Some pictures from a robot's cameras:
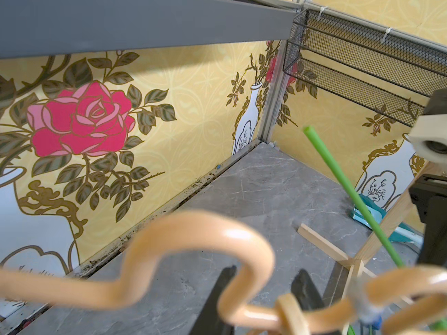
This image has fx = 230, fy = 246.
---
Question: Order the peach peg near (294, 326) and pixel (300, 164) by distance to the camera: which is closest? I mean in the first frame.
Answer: The peach peg near (294, 326).

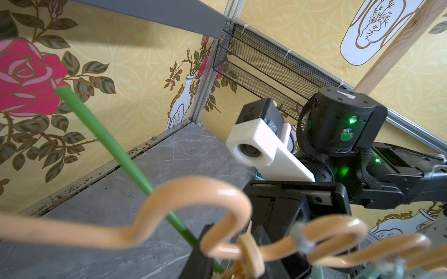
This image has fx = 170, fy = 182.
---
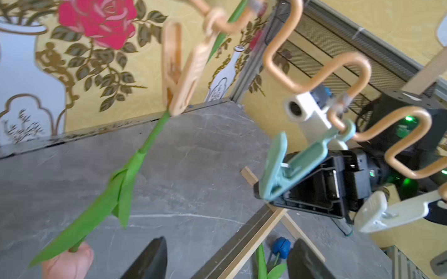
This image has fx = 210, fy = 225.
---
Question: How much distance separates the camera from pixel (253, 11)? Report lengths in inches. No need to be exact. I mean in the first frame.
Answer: 9 inches.

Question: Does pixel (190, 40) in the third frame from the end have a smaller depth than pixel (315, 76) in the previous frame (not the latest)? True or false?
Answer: True.

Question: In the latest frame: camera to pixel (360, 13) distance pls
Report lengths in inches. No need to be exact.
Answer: 23 inches.

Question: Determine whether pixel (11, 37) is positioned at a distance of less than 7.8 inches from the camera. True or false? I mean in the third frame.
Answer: False.

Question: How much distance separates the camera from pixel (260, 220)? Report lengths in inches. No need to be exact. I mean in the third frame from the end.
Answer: 22 inches.

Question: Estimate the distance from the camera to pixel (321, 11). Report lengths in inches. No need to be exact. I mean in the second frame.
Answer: 21 inches.

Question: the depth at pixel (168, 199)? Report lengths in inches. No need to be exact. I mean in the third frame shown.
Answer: 17 inches.

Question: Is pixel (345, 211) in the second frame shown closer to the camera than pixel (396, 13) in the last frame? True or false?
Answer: True.

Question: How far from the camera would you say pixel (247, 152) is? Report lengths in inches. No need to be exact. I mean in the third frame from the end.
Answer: 30 inches.

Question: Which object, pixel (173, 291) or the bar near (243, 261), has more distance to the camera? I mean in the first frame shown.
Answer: Pixel (173, 291).

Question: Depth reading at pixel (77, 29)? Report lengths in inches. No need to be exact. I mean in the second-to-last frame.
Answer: 10 inches.

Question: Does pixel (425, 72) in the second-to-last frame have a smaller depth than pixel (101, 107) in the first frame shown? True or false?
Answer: False.

